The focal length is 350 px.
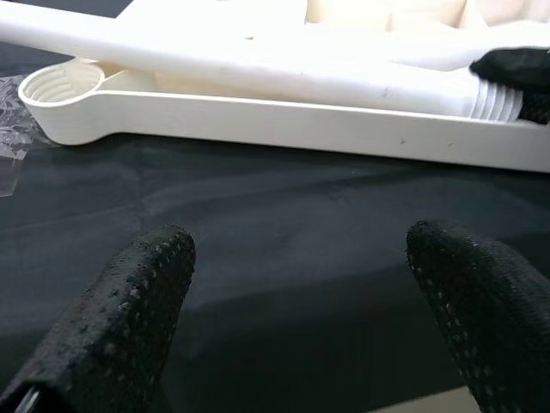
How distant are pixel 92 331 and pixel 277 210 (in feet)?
0.469

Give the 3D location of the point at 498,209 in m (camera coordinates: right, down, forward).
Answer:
(0.125, 0.002, 0.199)

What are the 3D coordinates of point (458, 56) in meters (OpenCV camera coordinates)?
(0.116, -0.097, 0.225)

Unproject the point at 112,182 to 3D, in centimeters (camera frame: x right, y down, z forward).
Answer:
(-9.7, -1.4, 20.6)

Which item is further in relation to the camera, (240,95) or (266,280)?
(240,95)

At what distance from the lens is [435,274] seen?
85mm

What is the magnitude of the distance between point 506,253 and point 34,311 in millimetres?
177

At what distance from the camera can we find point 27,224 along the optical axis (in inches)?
7.27

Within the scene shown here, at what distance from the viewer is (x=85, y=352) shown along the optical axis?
0.053 meters

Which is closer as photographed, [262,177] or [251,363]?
[251,363]

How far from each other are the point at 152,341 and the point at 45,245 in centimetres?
14.1

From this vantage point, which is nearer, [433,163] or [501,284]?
[501,284]

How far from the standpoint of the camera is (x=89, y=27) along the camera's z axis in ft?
0.722

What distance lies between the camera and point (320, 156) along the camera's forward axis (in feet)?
0.727

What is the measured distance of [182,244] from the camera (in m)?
0.091

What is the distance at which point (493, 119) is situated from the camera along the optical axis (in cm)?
19.8

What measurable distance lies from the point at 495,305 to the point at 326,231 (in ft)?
0.407

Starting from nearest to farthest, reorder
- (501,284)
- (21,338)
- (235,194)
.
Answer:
(501,284)
(21,338)
(235,194)

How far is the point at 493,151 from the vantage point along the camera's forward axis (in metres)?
0.200

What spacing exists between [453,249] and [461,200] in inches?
5.57

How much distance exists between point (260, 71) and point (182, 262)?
0.498ft

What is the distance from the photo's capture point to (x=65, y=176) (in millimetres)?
209

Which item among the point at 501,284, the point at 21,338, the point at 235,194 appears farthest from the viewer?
the point at 235,194
